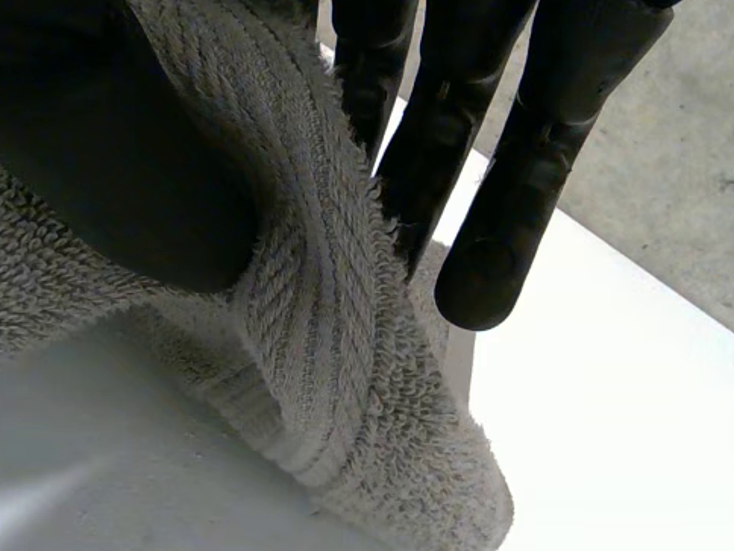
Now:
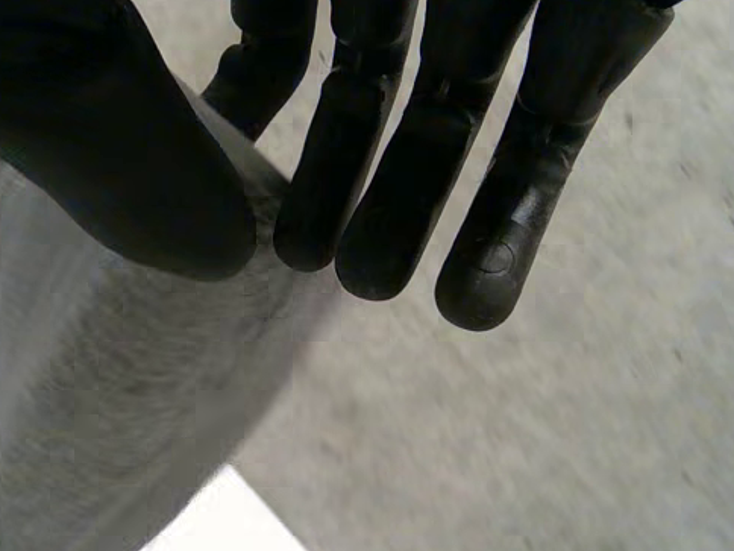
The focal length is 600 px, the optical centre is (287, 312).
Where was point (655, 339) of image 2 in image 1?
out of view
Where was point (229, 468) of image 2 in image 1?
[591, 234]
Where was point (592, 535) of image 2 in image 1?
out of view
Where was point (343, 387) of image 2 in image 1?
out of view
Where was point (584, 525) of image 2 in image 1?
out of view
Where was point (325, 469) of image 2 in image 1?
[729, 210]
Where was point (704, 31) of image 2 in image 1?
out of view
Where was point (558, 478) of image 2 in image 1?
out of view
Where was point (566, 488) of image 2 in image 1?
out of view
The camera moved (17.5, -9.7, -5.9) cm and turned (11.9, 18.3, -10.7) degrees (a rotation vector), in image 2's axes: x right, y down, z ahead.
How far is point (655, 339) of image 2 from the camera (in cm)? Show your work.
Match in image 1: out of view, so can't triangulate
Depth by eye: about 62.3 cm
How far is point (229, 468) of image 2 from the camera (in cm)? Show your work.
Match in image 1: (591, 234)
Lens distortion: small
Without the rotation = (591, 234) rotated by (-11.9, -18.3, 10.7) degrees = (375, 396)
Shift in x = 375 - 229 = 146 px
Pixels from centre = 375 - 287 = 88 px
Depth = (focal length * move right - pixels from centre * move ahead) / shift = (600 * 17.5 - 88 * (-5.9)) / 146 = (10500 - (-519.2)) / 146 = 11019.2 / 146 = 75.5 cm
